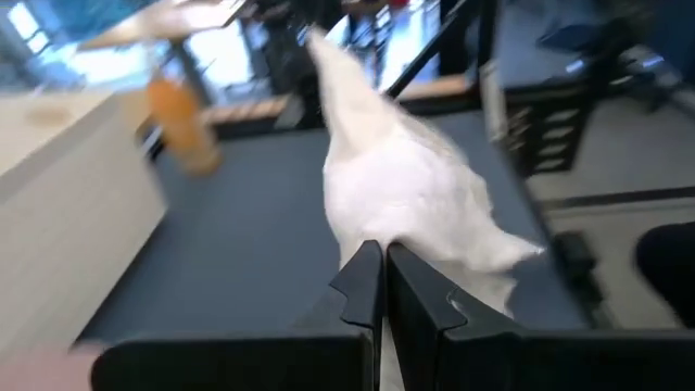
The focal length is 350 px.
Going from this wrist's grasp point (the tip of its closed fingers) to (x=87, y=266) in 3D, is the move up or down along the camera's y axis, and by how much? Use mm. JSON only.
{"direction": "down", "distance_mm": 67}

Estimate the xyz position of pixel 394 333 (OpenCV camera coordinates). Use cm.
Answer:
(1.1, 3.5, 9.1)

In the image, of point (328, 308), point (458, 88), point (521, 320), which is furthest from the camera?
point (458, 88)

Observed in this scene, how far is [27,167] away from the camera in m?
0.354

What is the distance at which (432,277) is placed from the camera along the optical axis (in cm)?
7.9

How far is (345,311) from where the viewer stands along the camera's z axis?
0.064 metres

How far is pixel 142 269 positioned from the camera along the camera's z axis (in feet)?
1.835

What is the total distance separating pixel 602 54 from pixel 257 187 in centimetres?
72.9

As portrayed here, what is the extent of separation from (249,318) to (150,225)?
9.83 inches

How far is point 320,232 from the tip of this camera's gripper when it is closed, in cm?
45.9

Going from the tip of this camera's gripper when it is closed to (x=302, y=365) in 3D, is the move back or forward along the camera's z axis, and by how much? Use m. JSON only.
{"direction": "back", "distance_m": 0.074}

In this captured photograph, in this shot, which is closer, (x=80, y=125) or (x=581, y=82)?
(x=80, y=125)

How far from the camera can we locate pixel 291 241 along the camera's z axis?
0.559 metres

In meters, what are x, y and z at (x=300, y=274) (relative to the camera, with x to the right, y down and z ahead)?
(-0.072, 0.108, 0.504)

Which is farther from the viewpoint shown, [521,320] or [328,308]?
[521,320]

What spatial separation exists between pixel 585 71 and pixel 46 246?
934 mm

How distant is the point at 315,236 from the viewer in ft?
1.834

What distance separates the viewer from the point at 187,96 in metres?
0.633

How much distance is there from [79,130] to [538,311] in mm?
581

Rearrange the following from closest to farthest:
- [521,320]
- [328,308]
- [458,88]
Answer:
[328,308], [521,320], [458,88]

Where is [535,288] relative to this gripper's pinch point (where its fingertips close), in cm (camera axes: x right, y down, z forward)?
(21.4, 8.9, 31.3)

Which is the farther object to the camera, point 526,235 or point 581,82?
point 581,82

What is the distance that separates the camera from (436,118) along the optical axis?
2.582 feet

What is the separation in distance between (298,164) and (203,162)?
0.187 m

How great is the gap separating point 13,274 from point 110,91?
0.832 feet

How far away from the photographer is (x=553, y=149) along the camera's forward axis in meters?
0.806

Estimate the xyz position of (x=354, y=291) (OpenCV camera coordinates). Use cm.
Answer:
(0.1, 1.9, 7.3)
